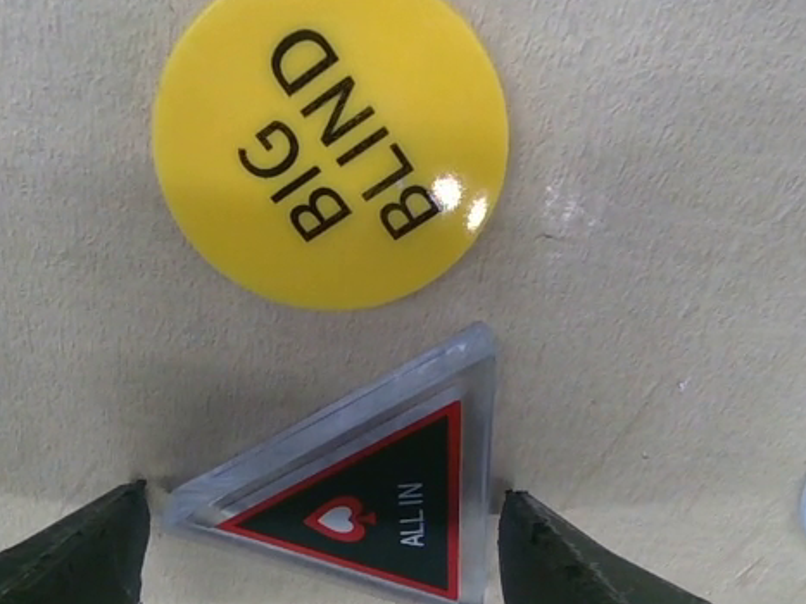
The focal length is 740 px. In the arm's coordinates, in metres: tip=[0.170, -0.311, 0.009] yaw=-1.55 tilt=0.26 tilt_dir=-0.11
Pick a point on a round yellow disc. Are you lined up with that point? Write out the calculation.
Round yellow disc: pixel (328, 107)
Going straight down, the gripper lands at: (323, 502)
Gap right in the image ~ 0.002 m
Gap up in the image ~ 0.077 m
Image right, in the arm's axes = (cos(yaw), sin(yaw)) = (cos(-1.55), sin(-1.55)) = (0.021, -1.000)
Image up, in the arm's axes = (-sin(yaw), cos(yaw)) = (1.000, 0.021)
Move = gap right * image right + gap up * image up = 0.002 * (0.021, -1.000) + 0.077 * (1.000, 0.021) = (0.077, 0.000) m
New position = tip + move = (0.170, -0.311) + (0.077, 0.000) = (0.247, -0.311) m
Distance to move = sqrt(0.077**2 + 0.000**2) = 0.077 m
Lined up (within 0.02 m)? 0.077 >= 0.02, so no
